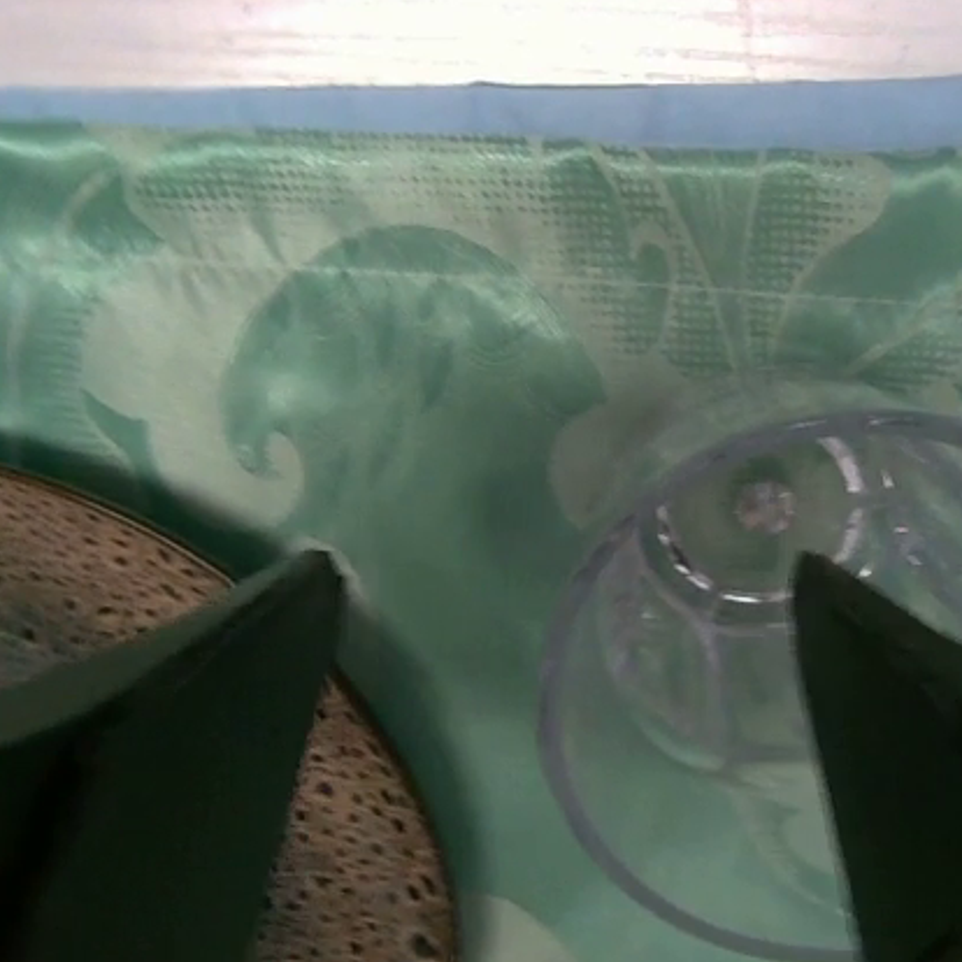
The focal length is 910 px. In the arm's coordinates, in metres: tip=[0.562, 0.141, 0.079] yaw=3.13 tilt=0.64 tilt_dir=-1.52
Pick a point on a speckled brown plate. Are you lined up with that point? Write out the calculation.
Speckled brown plate: at (1, 575)
Going straight down, the gripper lands at: (587, 484)
Error right in the picture ~ -0.132 m
Error up in the picture ~ -0.021 m
Picture right, in the arm's axes = (cos(yaw), sin(yaw)) = (cos(3.13), sin(3.13)) = (-1.000, 0.012)
Picture up, in the arm's axes = (-sin(yaw), cos(yaw)) = (-0.012, -1.000)
Move = error right * picture right + error up * picture up = -0.132 * (-1.000, 0.012) + (-0.021) * (-0.012, -1.000) = (0.132, 0.019) m
Goal = tip + move = (0.562, 0.141) + (0.132, 0.019) = (0.694, 0.160) m
Distance to move = sqrt(0.132**2 + 0.019**2) = 0.133 m
Lined up (within 0.02 m)? 0.133 >= 0.02, so no
